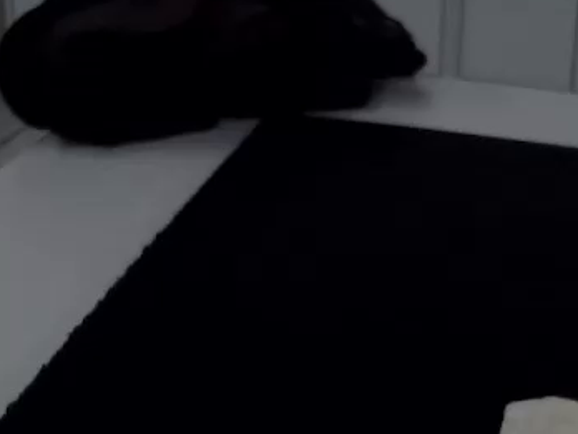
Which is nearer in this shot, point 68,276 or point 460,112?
point 68,276

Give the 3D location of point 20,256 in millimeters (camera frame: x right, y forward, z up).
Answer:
(-199, 652, -29)

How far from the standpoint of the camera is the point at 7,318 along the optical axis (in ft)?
1.877

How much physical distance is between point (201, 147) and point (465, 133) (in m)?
0.256

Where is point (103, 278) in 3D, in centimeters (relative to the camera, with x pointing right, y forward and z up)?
(-12.9, 62.7, -4.2)

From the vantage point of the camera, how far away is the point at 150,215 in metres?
0.725

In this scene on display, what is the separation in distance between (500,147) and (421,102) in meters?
0.179

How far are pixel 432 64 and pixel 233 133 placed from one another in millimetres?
2737

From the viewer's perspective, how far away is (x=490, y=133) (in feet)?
2.992

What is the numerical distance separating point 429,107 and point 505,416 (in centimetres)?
57.6

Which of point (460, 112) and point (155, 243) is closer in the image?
point (155, 243)

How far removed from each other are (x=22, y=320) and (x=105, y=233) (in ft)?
0.448

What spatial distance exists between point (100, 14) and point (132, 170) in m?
0.157

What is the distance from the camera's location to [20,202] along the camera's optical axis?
0.748 m

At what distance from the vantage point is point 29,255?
65.6 centimetres

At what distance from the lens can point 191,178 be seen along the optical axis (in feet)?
2.612

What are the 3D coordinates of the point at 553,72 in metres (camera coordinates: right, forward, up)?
(1.033, 3.425, 0.571)

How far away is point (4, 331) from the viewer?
21.99 inches

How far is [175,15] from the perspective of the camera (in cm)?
83.0

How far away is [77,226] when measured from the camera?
701 millimetres
